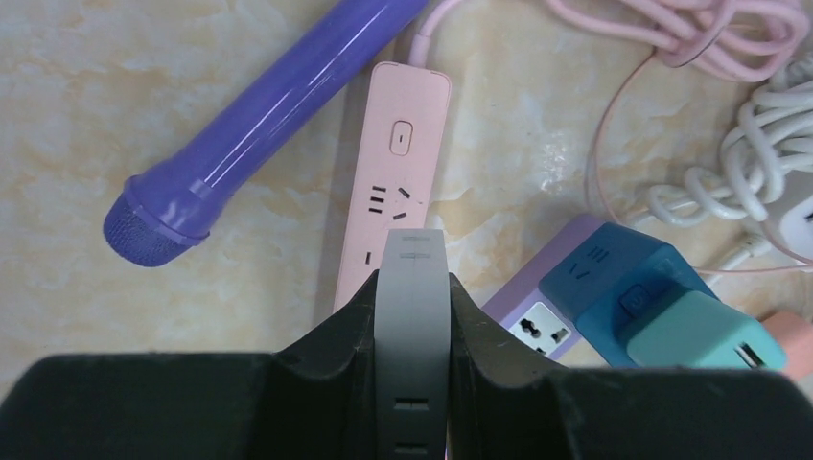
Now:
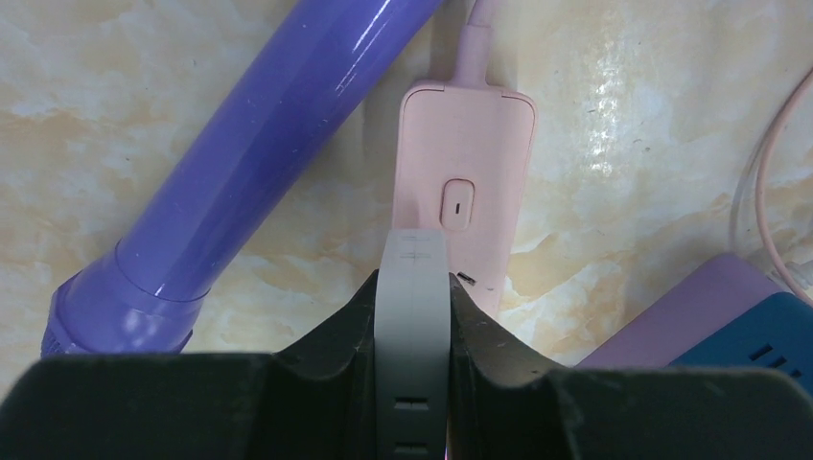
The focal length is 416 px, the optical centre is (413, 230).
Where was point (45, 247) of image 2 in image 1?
[109, 166]
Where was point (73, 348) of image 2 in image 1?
[140, 209]
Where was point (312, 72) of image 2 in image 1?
[330, 49]
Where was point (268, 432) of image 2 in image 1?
on the gripper
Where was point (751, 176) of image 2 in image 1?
[593, 159]
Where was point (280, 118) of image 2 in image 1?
[307, 73]
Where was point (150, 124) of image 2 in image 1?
[212, 83]
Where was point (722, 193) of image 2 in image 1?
[577, 168]
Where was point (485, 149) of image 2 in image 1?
[426, 108]
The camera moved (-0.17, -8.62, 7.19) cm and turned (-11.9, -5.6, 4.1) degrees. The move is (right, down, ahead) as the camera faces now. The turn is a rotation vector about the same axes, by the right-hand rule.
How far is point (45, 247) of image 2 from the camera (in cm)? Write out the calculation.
Same point in image 1: (109, 166)
Lens distortion: small
With the camera's turn undone = (109, 166) rotated by (11.9, 5.6, -4.1) degrees = (148, 101)
Parallax in y = 101 - 247 = -146 px
Pixels from centre = 101 - 230 = -129 px
Depth = (focal length * move down - pixels from centre * move ahead) / parallax = (416 * (-8.62) - (-129) * 7.19) / (-146) = (-3585.92 - (-927.51)) / (-146) = -2658.41 / (-146) = 18.2 cm
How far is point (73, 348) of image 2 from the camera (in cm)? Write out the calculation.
Same point in image 1: (140, 209)
Lens distortion: small
With the camera's turn undone = (140, 209) rotated by (11.9, 5.6, -4.1) degrees = (185, 142)
Parallax in y = 142 - 348 = -206 px
Pixels from centre = 142 - 230 = -88 px
Depth = (focal length * move down - pixels from centre * move ahead) / parallax = (416 * (-8.62) - (-88) * 7.19) / (-206) = (-3585.92 - (-632.72)) / (-206) = -2953.2 / (-206) = 14.3 cm
